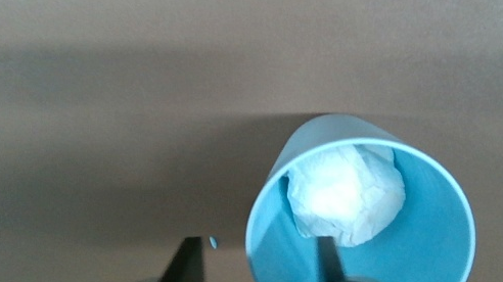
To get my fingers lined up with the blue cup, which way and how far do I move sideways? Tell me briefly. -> Close to 6.4 cm to the right.
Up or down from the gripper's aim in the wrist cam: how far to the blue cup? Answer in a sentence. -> You need 0.5 cm up.
